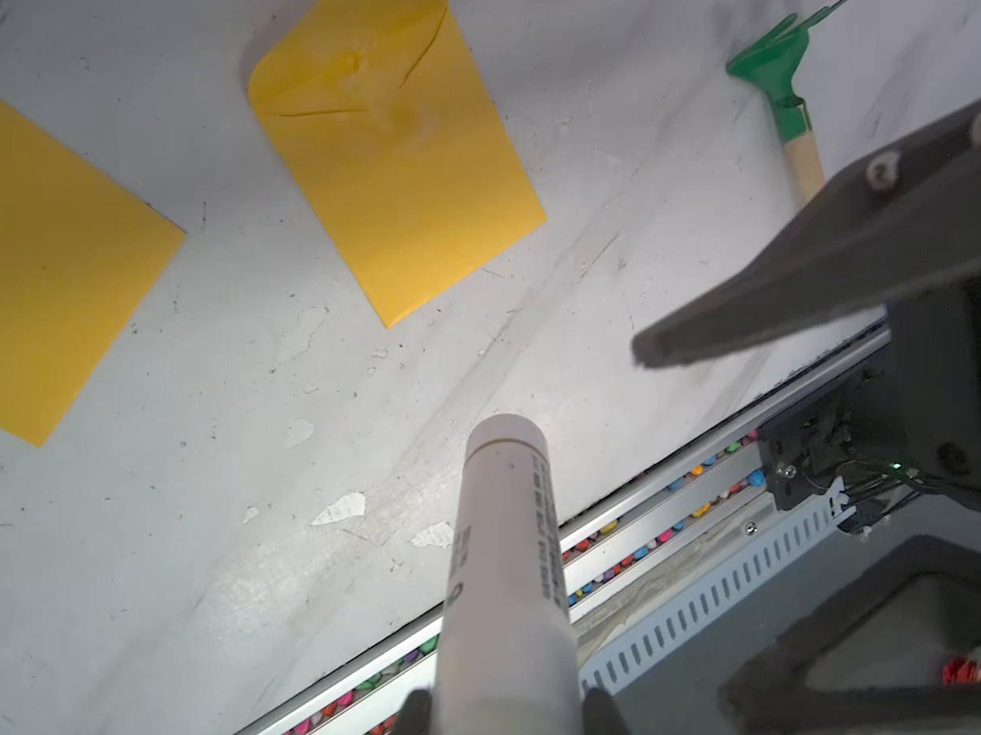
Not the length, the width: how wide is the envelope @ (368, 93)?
Around 10.9 centimetres across.
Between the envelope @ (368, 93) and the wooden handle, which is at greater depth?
The wooden handle sits farther back.
